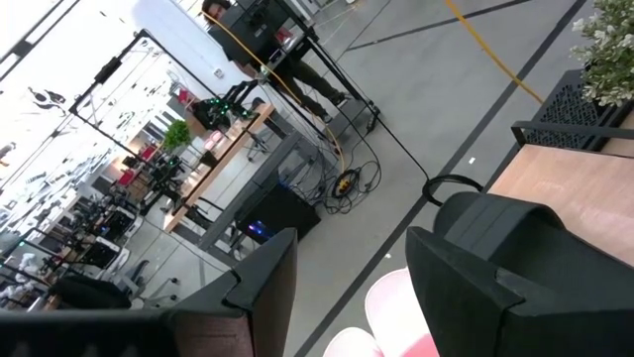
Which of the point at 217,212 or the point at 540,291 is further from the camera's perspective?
the point at 217,212

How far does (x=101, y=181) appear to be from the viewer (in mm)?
3783

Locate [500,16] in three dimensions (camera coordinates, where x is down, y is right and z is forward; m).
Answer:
(-1.319, 1.447, 2.533)

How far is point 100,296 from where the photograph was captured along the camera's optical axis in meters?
3.10

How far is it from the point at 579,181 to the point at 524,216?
98 mm

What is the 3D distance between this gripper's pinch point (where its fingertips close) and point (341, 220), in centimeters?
223.3

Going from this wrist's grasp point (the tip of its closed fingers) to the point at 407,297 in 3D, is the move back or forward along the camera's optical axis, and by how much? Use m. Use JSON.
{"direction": "forward", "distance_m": 0.233}

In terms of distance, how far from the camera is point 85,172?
368.5 centimetres

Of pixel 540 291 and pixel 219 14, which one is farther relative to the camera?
pixel 219 14

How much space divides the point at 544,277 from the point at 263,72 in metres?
2.57

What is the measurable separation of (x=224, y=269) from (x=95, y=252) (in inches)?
81.55

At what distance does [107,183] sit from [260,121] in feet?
8.45

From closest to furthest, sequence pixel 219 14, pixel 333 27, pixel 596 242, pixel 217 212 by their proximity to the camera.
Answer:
1. pixel 596 242
2. pixel 219 14
3. pixel 217 212
4. pixel 333 27

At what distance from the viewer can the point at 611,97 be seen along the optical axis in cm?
36.7

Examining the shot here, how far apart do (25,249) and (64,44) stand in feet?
8.18

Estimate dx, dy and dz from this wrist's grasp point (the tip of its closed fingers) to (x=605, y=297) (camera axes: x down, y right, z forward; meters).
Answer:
(0.064, 0.193, 0.116)

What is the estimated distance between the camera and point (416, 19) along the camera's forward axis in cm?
356.1

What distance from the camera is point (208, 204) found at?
9.676ft

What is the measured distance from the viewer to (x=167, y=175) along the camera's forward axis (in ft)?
8.65

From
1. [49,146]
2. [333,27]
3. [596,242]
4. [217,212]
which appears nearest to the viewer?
[596,242]

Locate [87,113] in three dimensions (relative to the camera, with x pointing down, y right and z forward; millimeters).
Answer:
(-564, -1921, 2629)

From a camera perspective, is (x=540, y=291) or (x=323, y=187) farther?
(x=323, y=187)

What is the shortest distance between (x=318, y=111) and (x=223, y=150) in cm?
97.2

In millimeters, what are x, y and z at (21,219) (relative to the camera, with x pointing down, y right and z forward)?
(423, -3330, 3542)

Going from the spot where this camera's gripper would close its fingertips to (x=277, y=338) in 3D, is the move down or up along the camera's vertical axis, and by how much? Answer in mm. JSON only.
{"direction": "down", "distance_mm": 20}

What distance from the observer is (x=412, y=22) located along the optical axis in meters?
3.59

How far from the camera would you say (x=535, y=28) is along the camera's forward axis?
2.15m
